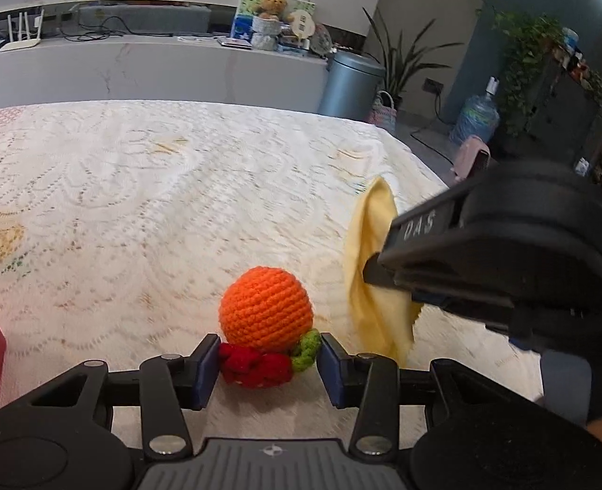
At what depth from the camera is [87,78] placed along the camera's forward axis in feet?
3.72

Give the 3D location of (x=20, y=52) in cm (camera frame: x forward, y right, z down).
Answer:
(92.1, -110.9, -80.7)

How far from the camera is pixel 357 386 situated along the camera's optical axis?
0.324 ft

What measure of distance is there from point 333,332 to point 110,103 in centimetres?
36.4

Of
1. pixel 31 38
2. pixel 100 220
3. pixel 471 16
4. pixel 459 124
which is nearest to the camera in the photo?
pixel 100 220

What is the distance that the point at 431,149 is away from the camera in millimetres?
1827

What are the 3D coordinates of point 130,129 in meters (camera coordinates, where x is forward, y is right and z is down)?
(0.312, -0.169, -0.118)

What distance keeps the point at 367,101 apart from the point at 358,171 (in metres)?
1.22

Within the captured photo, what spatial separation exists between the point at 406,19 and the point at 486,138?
2.988 ft

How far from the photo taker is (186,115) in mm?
365

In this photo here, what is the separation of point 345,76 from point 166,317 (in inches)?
56.00

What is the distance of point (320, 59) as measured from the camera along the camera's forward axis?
4.838ft

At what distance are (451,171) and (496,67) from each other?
1.04 m

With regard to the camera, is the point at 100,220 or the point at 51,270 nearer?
the point at 51,270

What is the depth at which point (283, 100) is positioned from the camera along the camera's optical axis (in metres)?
1.52

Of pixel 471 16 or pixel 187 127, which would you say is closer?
pixel 187 127

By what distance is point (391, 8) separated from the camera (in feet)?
5.06

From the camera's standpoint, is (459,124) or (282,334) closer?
(282,334)

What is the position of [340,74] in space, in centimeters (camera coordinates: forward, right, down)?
(136.5, 17.5, -71.8)

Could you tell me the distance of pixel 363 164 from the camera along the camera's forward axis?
14.69 inches

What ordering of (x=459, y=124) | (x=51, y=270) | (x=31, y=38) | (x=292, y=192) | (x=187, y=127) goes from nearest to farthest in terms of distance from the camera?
(x=51, y=270) → (x=292, y=192) → (x=187, y=127) → (x=31, y=38) → (x=459, y=124)

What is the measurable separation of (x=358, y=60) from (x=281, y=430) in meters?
1.48

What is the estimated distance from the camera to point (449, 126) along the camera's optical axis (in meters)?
2.17
